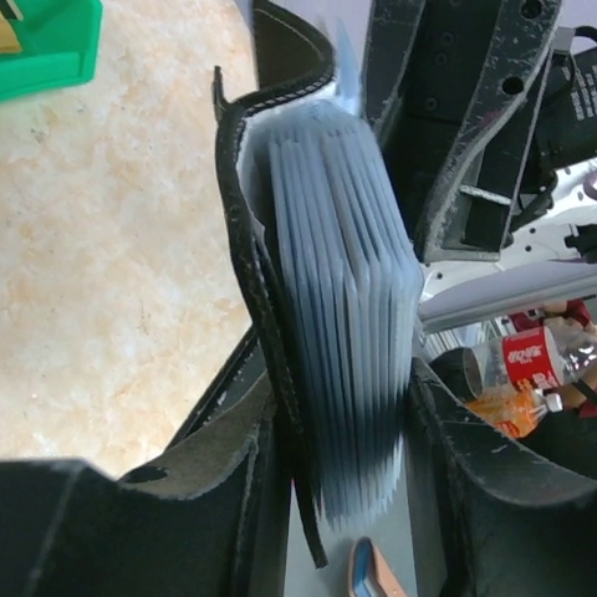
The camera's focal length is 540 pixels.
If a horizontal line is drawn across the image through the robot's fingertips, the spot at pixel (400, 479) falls below it.
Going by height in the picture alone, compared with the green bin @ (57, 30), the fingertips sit lower.
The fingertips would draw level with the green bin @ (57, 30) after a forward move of 36.6 cm.
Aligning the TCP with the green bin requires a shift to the left.
